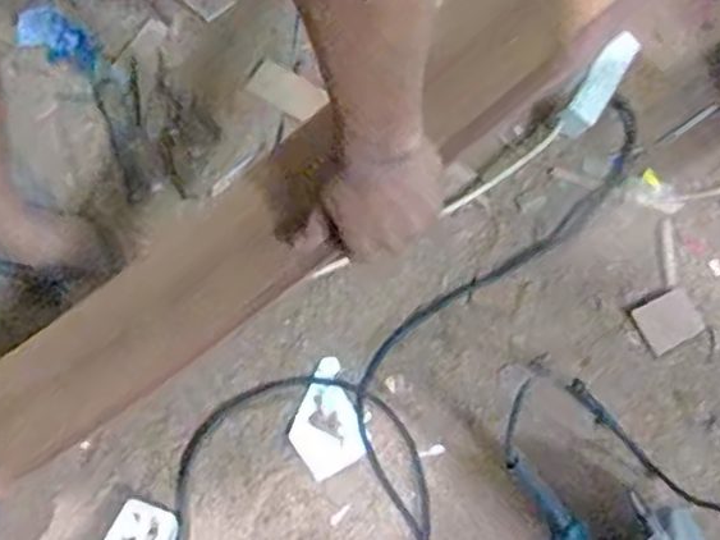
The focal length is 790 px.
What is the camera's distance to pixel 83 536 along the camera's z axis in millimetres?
818

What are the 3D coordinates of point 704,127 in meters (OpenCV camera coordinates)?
(0.435, -0.180, 0.992)

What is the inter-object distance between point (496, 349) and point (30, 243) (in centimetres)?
54.5

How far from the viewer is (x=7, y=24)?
3.466ft

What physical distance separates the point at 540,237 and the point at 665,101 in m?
0.29

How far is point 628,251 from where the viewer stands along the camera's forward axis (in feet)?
2.97

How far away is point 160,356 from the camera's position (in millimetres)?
896

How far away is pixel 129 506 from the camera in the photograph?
0.82 meters

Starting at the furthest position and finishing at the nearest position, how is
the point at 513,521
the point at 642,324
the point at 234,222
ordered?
the point at 234,222 → the point at 642,324 → the point at 513,521

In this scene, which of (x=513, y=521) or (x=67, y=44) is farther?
(x=67, y=44)

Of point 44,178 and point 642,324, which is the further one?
point 44,178

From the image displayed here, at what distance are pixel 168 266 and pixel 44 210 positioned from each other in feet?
0.54

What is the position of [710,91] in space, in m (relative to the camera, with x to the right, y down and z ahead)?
(0.451, -0.230, 1.008)

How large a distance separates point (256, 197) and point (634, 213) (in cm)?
45.4

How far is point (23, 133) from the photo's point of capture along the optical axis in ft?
3.25

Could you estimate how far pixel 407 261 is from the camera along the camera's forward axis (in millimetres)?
931

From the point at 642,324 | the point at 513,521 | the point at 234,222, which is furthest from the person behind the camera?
the point at 234,222

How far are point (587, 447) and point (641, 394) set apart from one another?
8.5cm

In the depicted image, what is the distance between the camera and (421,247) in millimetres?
932

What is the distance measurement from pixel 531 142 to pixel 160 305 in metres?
0.49

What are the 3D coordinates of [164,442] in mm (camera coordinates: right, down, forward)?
(-211, 186, 866)

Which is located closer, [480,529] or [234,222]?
[480,529]

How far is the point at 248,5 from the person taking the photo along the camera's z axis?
1091 mm
